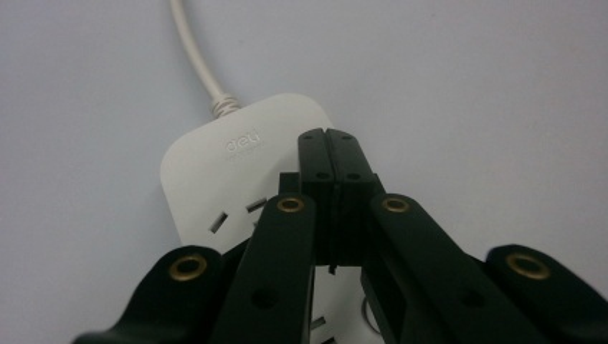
Question: Please report the distance between the lens and the surface at (129, 171). No need to be exact. Tell me briefly.
Answer: 6 in from the camera.

Question: So how far away from us is the surface at (376, 128) in this picture? No need to be exact. Tell me briefly.
Answer: The camera is 6 in from the surface at (376, 128).

Question: Find which of the surface at (238, 194) and the surface at (575, 285) lies farther from the camera. Tell me briefly.
Answer: The surface at (238, 194) is further away.

Question: Tell me the distance from the camera to the surface at (218, 101). No need to be exact. Tell me briefly.
Answer: Estimated at 6 in.

Question: Camera-to-surface at (9, 168) range? No need to be exact. Tell me briefly.
Answer: Maybe 6 in.

